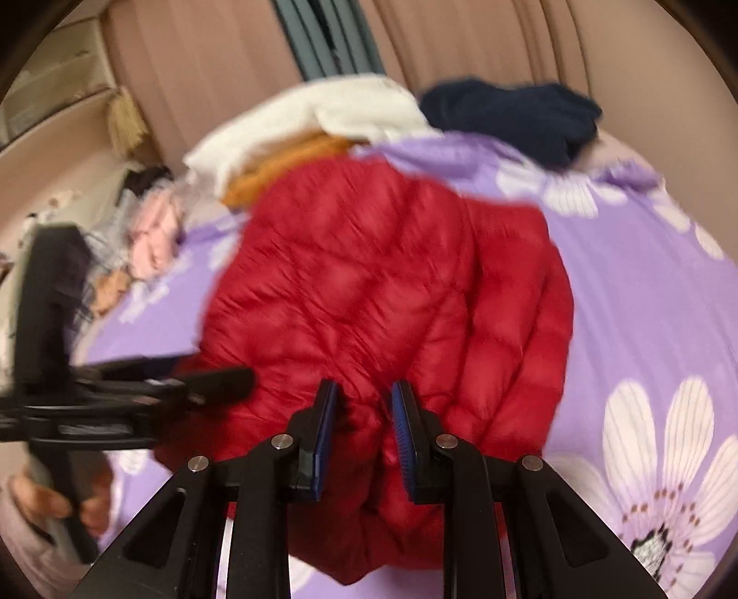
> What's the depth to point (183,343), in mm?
342
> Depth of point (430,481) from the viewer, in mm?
67
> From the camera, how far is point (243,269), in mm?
155
